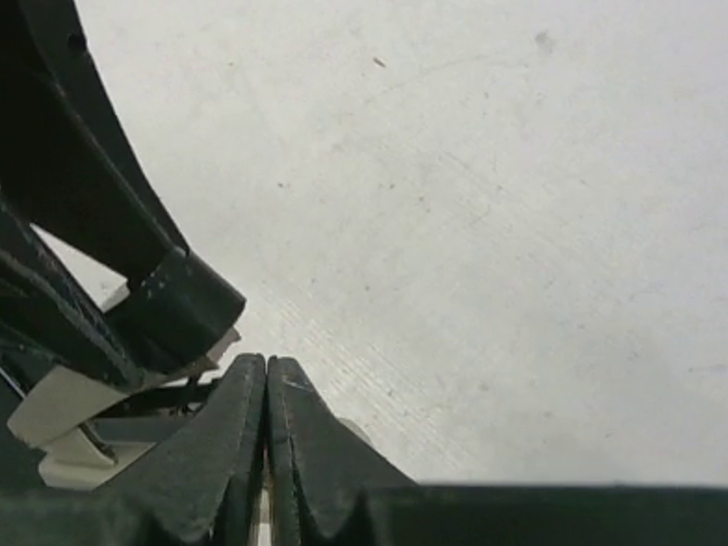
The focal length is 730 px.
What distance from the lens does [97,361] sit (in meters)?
0.188

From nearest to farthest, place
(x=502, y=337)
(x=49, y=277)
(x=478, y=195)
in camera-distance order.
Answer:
(x=49, y=277), (x=502, y=337), (x=478, y=195)

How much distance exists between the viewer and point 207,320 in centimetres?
18.4

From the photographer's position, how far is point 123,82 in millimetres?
608

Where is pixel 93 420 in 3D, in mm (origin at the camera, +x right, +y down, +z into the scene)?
(-92, 50, 240)

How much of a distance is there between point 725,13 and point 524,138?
0.607 ft

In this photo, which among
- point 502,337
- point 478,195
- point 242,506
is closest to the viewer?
point 242,506

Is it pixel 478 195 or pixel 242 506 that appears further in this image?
pixel 478 195

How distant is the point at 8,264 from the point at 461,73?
1.565 ft

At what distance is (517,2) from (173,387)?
49.8cm

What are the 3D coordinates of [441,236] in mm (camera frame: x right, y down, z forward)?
(55, -26, 539)

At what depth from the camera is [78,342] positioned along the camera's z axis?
0.185 meters

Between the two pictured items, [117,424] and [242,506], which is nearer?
[242,506]

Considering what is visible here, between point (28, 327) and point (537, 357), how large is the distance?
1.242 feet

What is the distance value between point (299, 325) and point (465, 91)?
22.5 centimetres

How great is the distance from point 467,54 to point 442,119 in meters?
0.062

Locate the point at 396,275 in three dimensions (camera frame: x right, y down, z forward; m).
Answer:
(0.022, 0.002, 0.531)

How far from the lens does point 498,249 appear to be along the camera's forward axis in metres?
0.533

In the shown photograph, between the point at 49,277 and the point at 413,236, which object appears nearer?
the point at 49,277

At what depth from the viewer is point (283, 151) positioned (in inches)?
22.57

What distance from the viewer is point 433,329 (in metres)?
0.515

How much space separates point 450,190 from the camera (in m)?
0.552

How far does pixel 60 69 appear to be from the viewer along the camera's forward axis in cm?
17.9
